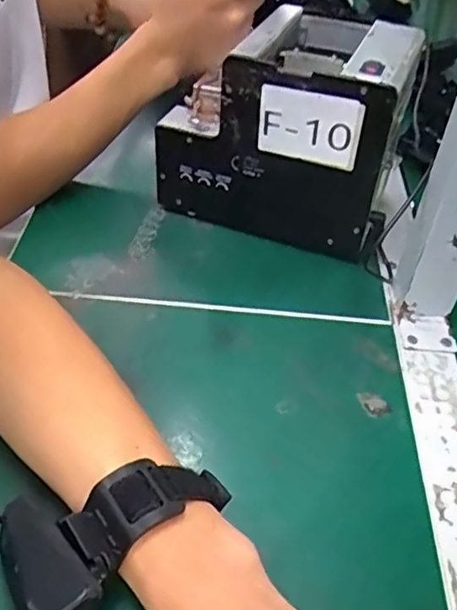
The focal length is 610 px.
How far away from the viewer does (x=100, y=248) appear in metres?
0.501

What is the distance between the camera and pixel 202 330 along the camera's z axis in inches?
17.60

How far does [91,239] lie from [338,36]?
0.855 feet

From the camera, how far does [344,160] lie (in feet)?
1.482

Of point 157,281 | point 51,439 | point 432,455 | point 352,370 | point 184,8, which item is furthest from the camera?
point 184,8

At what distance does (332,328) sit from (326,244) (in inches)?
3.28

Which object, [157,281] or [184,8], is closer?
[157,281]

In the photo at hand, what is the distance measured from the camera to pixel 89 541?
0.285 meters

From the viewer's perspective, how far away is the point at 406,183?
62.6 centimetres

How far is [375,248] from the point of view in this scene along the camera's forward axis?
0.500m

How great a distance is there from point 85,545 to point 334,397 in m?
0.194

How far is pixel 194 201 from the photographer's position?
1.734 ft

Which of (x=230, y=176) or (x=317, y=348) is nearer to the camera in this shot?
(x=317, y=348)

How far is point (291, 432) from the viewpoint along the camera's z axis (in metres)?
0.404

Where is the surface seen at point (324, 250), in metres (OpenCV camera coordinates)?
(0.079, -0.045, 0.508)

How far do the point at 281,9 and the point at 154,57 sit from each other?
126 millimetres

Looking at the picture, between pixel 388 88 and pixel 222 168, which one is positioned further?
pixel 222 168

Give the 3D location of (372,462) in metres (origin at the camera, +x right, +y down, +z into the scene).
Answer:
(0.089, 0.097, 0.375)

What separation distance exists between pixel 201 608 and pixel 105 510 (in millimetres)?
66

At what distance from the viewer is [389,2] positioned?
93.0 cm

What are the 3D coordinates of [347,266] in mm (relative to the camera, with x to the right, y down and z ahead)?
(97, -31, 503)

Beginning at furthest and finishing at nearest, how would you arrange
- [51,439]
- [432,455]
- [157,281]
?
1. [157,281]
2. [432,455]
3. [51,439]

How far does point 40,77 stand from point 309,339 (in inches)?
17.33
